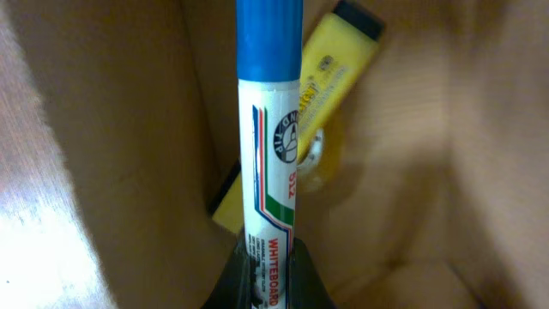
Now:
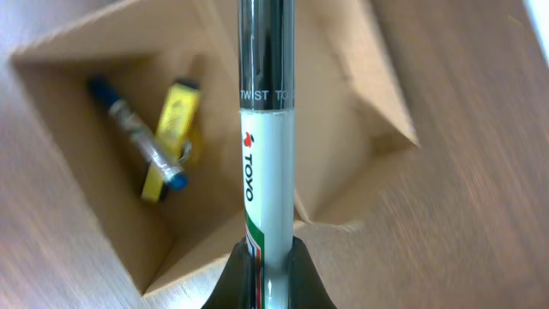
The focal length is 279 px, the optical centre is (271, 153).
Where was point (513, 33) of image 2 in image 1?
out of view
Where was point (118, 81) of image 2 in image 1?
out of view
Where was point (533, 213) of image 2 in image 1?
out of view
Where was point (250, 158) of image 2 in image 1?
moved
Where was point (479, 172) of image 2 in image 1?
out of view
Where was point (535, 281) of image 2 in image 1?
out of view
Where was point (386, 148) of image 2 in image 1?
out of view
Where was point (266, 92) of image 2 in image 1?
moved
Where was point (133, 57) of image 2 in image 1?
out of view
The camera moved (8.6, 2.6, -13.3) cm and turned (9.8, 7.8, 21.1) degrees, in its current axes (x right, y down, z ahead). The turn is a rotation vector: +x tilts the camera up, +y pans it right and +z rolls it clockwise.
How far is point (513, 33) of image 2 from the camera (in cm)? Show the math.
In image 1: out of view, so can't triangulate
Depth by eye ≈ 31.2 cm
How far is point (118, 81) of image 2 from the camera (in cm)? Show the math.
In image 1: out of view, so can't triangulate
Depth by eye ≈ 28.0 cm
